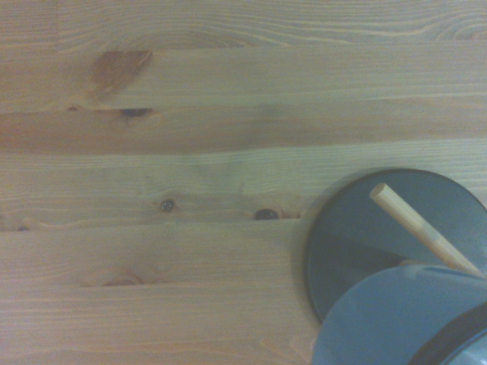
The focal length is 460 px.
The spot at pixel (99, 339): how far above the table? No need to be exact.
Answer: 0 inches
